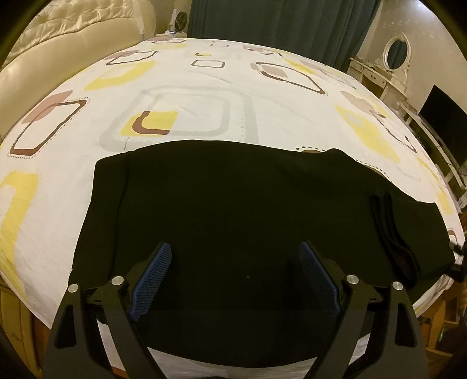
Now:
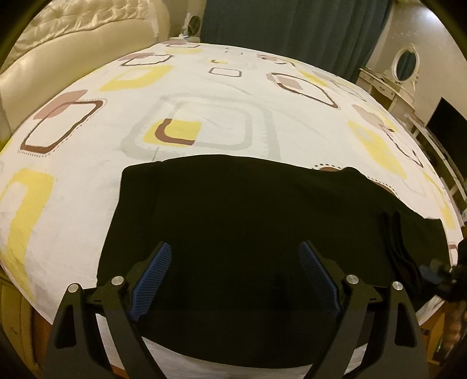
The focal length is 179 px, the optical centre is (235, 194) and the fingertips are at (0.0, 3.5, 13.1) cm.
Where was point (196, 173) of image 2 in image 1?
[164, 159]
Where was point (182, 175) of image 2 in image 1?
[151, 161]
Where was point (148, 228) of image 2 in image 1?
[116, 216]
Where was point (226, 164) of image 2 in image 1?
[198, 149]
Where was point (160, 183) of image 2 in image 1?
[130, 171]
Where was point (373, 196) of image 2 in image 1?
[363, 179]
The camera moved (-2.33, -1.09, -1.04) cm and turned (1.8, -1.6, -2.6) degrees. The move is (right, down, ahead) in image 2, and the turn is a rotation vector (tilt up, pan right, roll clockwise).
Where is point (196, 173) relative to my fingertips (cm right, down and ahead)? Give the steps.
Match in image 1: (164, 159)
Lens distortion: too large to triangulate
Estimated depth ≈ 17.6 cm
Right of the camera = (x − centre x) × depth / focal length = (196 − 235) × 17.6 / 179 = -3.8 cm
Down from the camera = (y − centre y) × depth / focal length = (173 − 194) × 17.6 / 179 = -2.1 cm
Offset = (right, down, depth) − fingertips = (-3.8, -2.1, 17.6) − (0.0, 3.5, 13.1) = (-3.8, -5.6, 4.5) cm
Between the fingers? no
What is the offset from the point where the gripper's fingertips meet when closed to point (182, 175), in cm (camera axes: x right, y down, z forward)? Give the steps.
Match in image 1: (151, 161)
Lens distortion: too large to triangulate
Estimated depth ≈ 17.3 cm
Right of the camera ≈ -5.3 cm
Down from the camera ≈ -1.9 cm
Offset = (right, down, depth) − fingertips = (-5.3, -1.9, 17.3) − (0.0, 3.5, 13.1) = (-5.3, -5.4, 4.2) cm
Between the fingers? no
